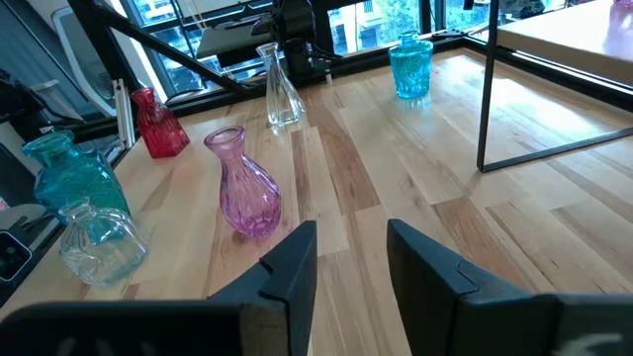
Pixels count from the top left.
Q1. How far from the camera would you say the red vase at [161, 130] is? Measure in mm. A rough figure will do. Spell it out.
A1. Five hundred thirty-eight millimetres

Q2. Am I right that the blue vase at [409, 54] is wider than 200 millimetres? (Y/N)
A2. N

Q3. Sanity check: how long is the blue vase at [409, 54] really? Measure in mm. A rough figure will do. Spell it out.
A3. One hundred five millimetres

Q4. The blue vase at [409, 54] or the pink bottle-like vase at [249, 191]: which one is nearer the camera?
A4. The pink bottle-like vase

